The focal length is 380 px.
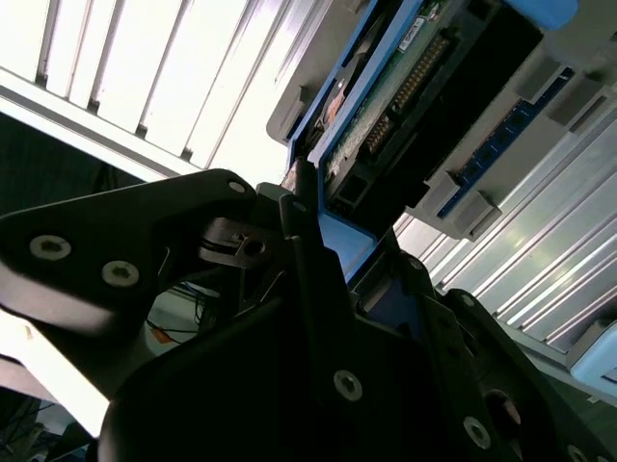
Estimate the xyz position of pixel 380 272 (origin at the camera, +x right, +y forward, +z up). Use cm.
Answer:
(2.5, 13.3, -1.6)

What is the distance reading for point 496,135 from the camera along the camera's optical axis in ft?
0.95

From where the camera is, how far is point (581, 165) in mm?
316

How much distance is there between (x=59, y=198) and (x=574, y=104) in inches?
55.50

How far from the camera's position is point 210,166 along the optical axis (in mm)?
328

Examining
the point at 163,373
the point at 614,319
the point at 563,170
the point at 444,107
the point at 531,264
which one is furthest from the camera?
the point at 614,319

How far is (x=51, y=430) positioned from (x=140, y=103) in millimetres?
2111

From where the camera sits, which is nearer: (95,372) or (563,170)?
(95,372)

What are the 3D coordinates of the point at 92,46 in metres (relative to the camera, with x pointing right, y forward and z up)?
(-0.158, 0.277, 0.133)

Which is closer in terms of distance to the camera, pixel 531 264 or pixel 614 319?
pixel 531 264

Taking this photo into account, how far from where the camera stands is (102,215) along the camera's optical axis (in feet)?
0.27

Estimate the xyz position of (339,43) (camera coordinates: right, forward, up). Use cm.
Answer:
(2.3, 26.6, 12.9)

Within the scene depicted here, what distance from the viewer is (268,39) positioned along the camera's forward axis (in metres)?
0.27

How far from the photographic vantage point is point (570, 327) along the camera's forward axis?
16.49 inches

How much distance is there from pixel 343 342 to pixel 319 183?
7.9cm

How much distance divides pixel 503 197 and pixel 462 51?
254 millimetres

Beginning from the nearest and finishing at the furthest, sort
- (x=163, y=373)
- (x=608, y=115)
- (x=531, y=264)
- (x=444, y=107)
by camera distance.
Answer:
(x=163, y=373) < (x=444, y=107) < (x=608, y=115) < (x=531, y=264)

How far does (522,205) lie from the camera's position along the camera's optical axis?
338 millimetres

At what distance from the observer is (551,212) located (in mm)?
340

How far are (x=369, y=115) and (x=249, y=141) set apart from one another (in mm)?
199

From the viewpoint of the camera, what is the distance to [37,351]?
0.228ft

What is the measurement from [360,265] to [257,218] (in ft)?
0.15

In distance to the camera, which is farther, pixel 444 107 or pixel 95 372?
pixel 444 107
